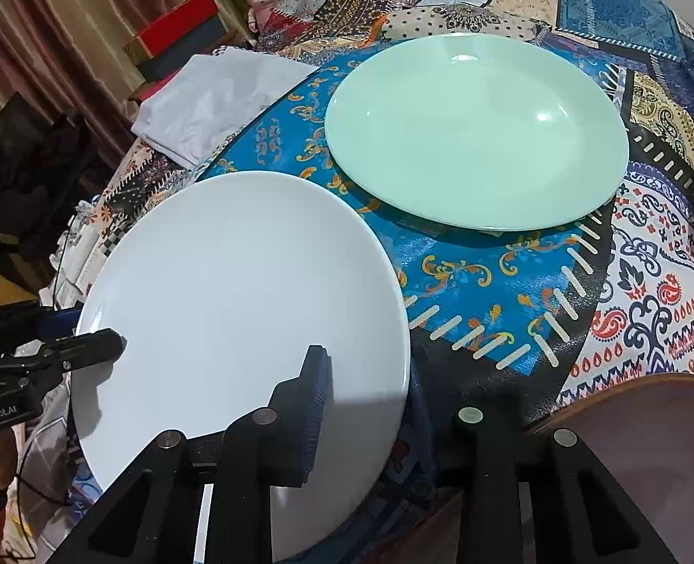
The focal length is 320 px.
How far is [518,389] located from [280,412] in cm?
8.0

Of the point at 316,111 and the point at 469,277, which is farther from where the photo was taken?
the point at 316,111

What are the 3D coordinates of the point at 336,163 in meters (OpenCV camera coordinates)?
(-0.007, -0.067, 0.172)

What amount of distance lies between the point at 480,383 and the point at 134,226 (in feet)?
0.66

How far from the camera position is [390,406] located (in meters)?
0.10

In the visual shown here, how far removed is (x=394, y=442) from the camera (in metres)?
0.10

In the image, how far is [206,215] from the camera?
0.16 metres

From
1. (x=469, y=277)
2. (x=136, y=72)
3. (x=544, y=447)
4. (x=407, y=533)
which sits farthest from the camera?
(x=136, y=72)

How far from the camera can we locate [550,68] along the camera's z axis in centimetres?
15.0

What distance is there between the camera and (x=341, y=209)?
5.28 inches

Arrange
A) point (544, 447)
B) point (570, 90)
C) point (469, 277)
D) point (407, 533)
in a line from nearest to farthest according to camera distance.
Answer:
point (544, 447)
point (407, 533)
point (469, 277)
point (570, 90)

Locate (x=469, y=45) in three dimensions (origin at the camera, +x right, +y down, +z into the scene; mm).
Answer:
(90, -180, 179)

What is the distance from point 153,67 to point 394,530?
1049 millimetres

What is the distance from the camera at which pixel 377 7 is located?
0.60 metres

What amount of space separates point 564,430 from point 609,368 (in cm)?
4.6

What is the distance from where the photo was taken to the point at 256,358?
0.13 metres

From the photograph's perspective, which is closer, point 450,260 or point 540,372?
point 540,372

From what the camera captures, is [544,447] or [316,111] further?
[316,111]

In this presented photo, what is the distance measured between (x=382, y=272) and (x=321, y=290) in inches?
1.06

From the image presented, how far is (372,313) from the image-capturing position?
11.7 cm

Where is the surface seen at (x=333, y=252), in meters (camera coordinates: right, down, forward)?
(-0.006, -0.012, 0.132)

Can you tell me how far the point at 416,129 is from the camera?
0.17 m
